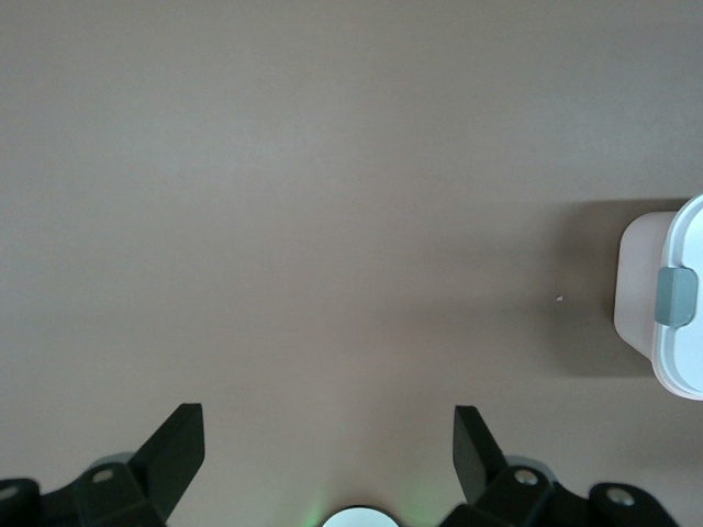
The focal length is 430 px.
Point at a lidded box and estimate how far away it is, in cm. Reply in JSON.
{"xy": [672, 302], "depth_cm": 45.7}
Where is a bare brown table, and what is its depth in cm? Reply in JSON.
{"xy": [330, 198], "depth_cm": 61.0}
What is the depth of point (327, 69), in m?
0.58
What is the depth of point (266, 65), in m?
0.58
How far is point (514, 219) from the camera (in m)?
0.61
